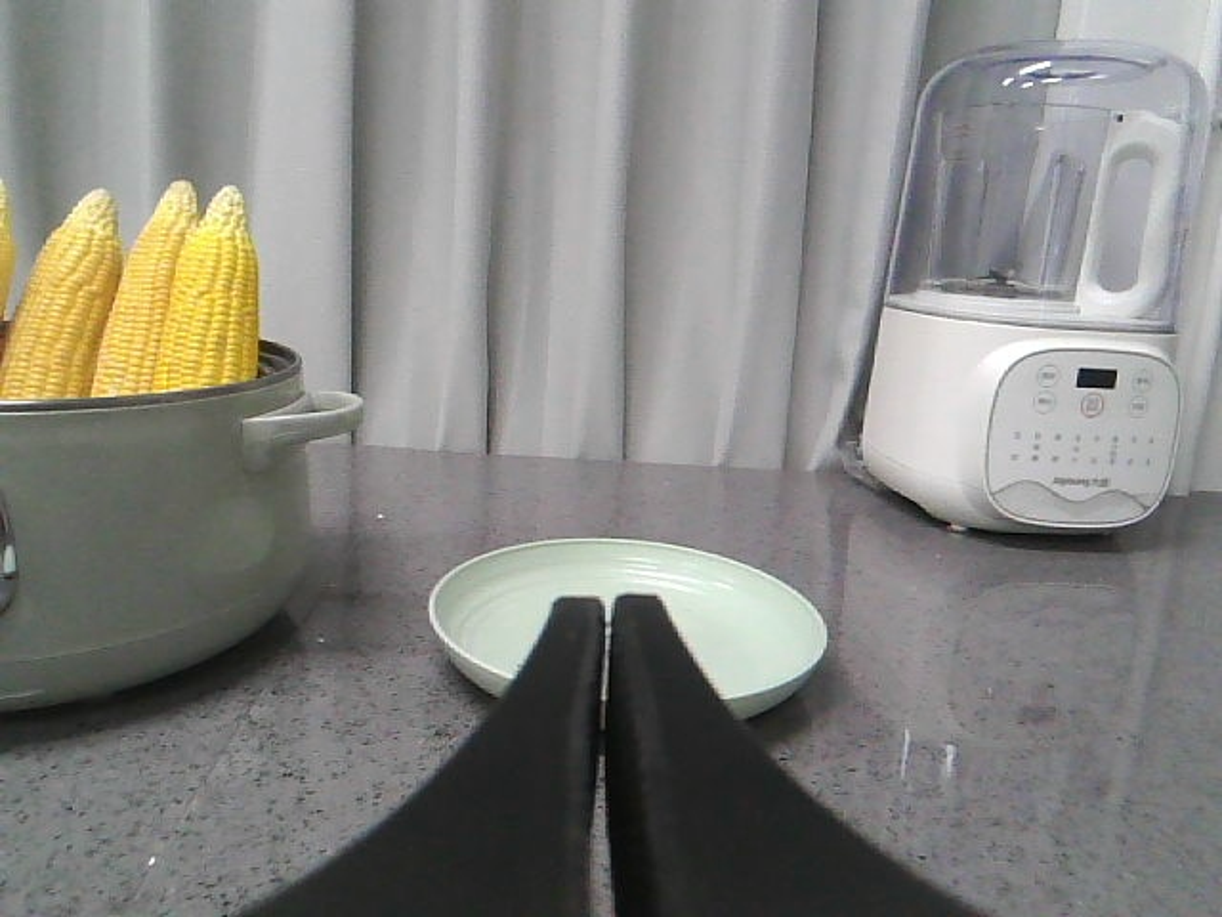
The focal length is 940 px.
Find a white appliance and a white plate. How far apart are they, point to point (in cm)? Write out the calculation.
White appliance: at (1024, 396), depth ≈ 68.0 cm
White plate: at (757, 639), depth ≈ 48.7 cm
Difference across the image ≈ 25.6 cm
Depth difference = 68.0 - 48.7 = 19.3 cm
Distance = sqrt(difference across the image^2 + depth difference^2) = sqrt(25.6^2 + 19.3^2) = 32.1 cm
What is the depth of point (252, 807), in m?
0.35
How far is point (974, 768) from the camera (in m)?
0.41
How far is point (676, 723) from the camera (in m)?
0.09
